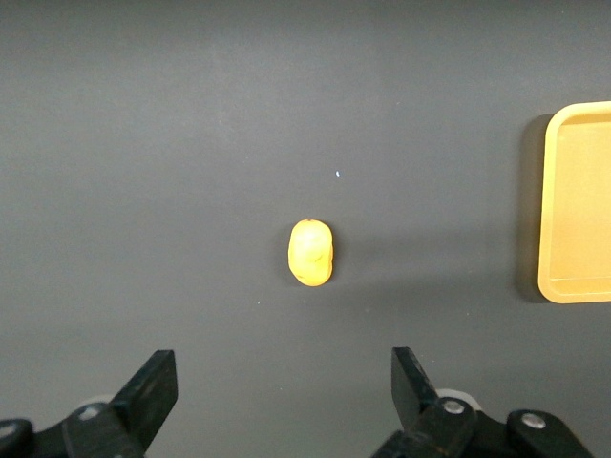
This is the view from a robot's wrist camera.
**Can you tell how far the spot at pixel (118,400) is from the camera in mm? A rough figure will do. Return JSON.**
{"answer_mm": 116}

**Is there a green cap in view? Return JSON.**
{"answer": false}

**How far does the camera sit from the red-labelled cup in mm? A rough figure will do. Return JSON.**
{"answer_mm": null}

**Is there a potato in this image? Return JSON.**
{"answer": true}

